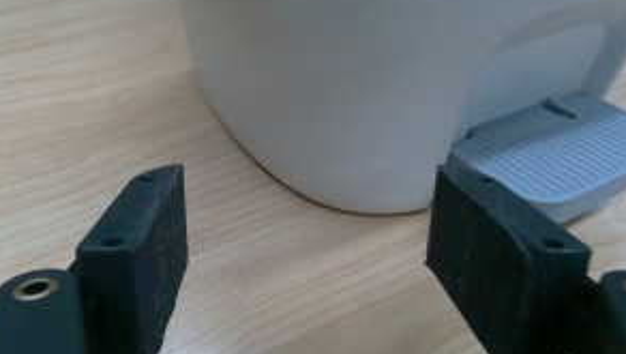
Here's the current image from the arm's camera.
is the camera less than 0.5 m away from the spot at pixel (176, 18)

Yes

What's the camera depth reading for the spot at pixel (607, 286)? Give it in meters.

0.069

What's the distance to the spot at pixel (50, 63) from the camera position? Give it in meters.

0.263

